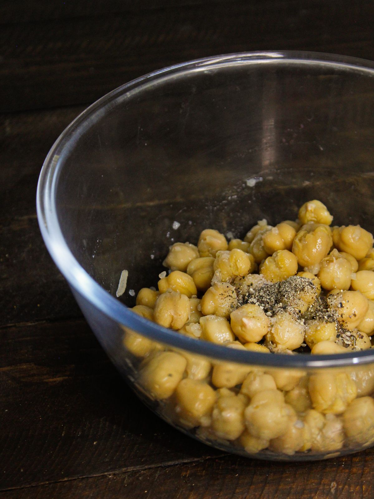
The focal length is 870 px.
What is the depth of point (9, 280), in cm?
30.9
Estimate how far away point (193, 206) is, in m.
0.312
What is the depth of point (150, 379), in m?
0.230
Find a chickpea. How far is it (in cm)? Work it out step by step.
Pixel: (267, 415)
Edge pixels: (263, 438), (271, 389)
Span in the image = √((271 - 263)² + (438 - 389)²) = 50 px
Physical span ≈ 1.2 cm
Depth = focal length × physical span / span in the image = 870 × 1.2 / 50 = 20.9 cm
